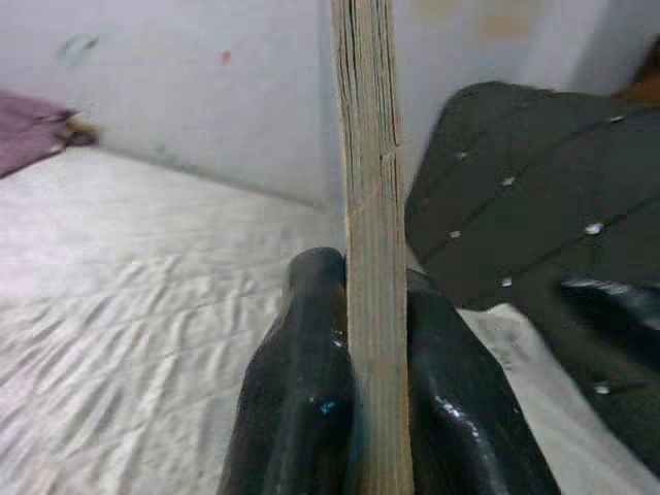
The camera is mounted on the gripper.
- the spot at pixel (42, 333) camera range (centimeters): 61.3
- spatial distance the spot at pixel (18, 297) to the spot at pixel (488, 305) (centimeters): 85.1
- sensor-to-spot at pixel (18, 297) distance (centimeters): 66.5
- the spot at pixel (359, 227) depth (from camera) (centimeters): 6.9
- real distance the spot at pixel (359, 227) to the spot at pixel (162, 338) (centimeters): 68.3
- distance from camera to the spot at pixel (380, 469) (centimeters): 6.2
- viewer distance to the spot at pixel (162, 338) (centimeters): 67.4
